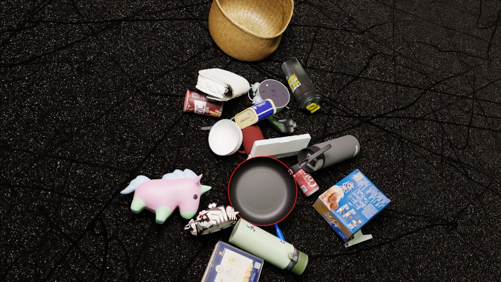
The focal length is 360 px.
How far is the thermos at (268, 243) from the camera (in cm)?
104.2
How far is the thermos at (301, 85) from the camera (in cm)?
136.2
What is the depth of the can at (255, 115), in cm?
120.5
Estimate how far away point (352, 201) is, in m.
1.153
